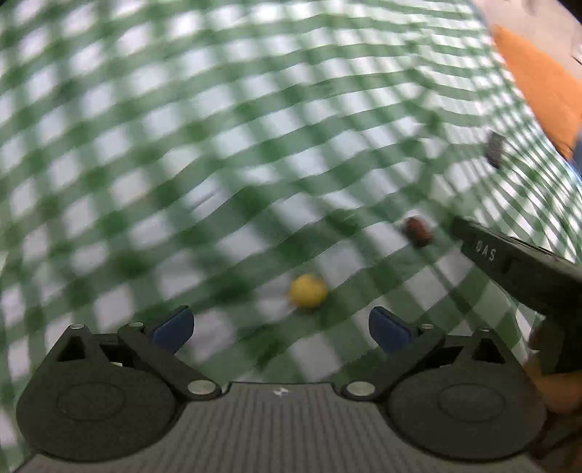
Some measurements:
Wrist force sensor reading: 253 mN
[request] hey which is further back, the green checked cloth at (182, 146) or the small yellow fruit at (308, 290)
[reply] the green checked cloth
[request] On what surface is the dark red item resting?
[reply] A green and white checked cloth
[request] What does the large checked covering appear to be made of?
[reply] Woven fabric
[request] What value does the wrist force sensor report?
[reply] 253 mN
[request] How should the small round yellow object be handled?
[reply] Grasp it gently, without squeezing
